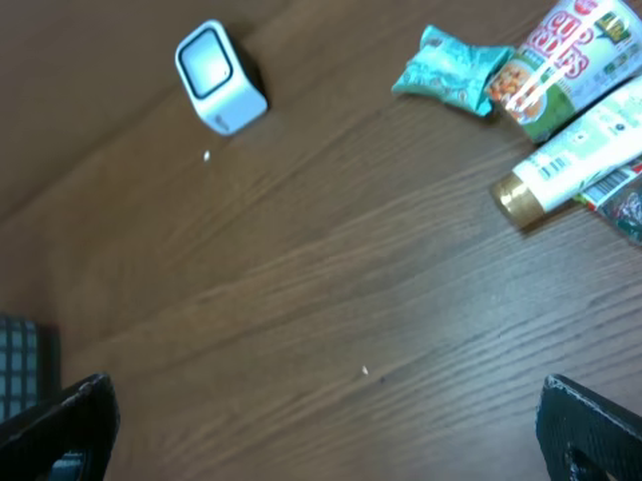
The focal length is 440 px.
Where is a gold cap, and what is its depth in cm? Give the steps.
Location: (518, 202)
Opposite edges: (501, 180), (532, 222)
Size in pixels = sqrt((532 - 501)^2 + (222 - 180)^2) = 52 px
Actual size ≈ 4.6 cm
Distance = focal length * actual size / size in pixels = 440 * 4.6 / 52 = 38.9 cm
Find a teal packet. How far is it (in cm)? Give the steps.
Location: (452, 67)
Opposite edges: (443, 102), (460, 41)
Size in pixels = sqrt((460 - 443)^2 + (102 - 41)^2) = 63 px
Actual size ≈ 6.6 cm
Distance = focal length * actual size / size in pixels = 440 * 6.6 / 63 = 46.1 cm
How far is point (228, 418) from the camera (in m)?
0.524
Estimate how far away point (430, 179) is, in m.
0.464
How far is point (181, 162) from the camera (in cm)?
68.3
